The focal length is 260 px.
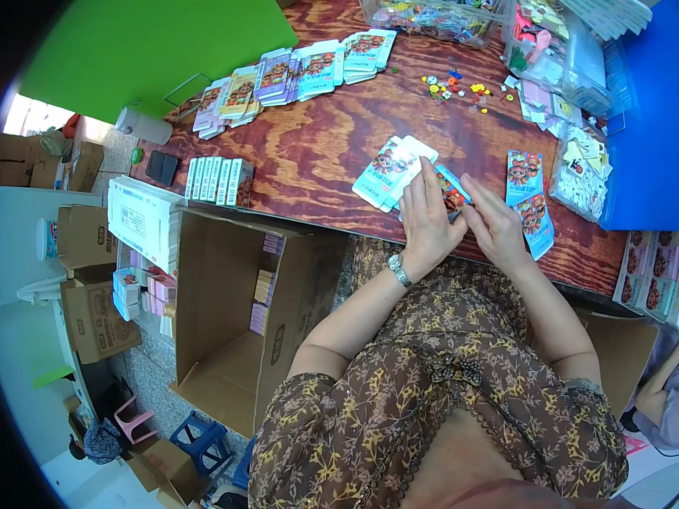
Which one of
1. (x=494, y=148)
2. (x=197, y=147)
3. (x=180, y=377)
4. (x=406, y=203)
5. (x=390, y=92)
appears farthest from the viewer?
(x=180, y=377)

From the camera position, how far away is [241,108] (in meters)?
0.502

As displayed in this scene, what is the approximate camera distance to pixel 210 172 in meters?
0.481

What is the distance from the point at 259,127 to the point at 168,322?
1.930 ft

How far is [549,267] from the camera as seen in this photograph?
15.52 inches

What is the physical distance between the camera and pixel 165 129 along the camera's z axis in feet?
1.964

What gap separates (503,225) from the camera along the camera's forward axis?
276 millimetres

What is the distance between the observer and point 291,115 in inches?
19.77

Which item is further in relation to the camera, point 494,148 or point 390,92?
point 390,92

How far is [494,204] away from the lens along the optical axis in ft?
0.931

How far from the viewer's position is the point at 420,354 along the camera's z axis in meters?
0.240

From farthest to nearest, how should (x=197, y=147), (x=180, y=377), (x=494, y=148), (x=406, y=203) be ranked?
(x=180, y=377), (x=197, y=147), (x=494, y=148), (x=406, y=203)

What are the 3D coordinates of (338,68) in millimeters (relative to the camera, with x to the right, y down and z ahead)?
(-20, -399, 461)

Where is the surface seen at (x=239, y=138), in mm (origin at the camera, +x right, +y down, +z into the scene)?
(-242, -266, 535)

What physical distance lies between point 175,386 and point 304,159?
74.1 centimetres

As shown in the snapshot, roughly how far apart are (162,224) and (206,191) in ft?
0.663

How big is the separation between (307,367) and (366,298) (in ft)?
0.420

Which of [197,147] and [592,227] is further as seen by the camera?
[197,147]

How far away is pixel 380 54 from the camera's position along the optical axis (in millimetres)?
434

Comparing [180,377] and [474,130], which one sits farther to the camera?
[180,377]

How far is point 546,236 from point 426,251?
0.906 feet

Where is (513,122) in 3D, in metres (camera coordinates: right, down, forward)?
(0.343, -0.277, 0.394)

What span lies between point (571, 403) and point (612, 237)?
1.624ft
